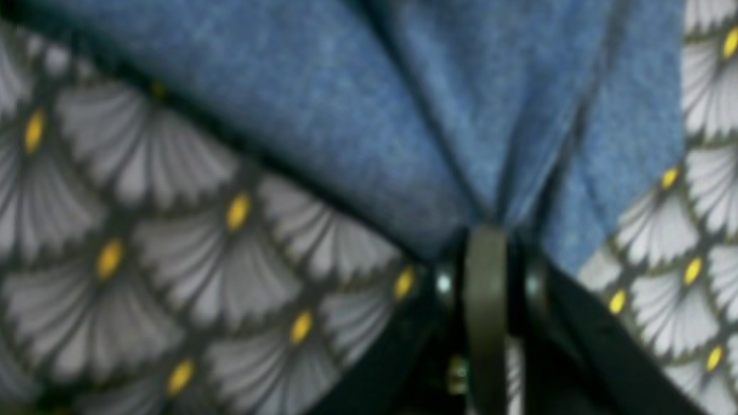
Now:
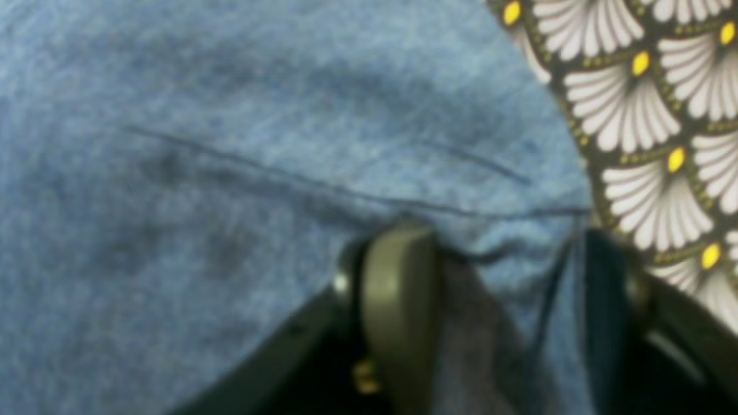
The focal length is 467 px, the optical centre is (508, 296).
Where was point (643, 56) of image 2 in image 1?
out of view
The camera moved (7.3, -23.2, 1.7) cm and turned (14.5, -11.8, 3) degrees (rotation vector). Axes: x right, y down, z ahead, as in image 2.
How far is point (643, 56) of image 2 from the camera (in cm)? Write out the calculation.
Match in image 1: out of view, so can't triangulate
Estimated depth ~ 12.7 cm
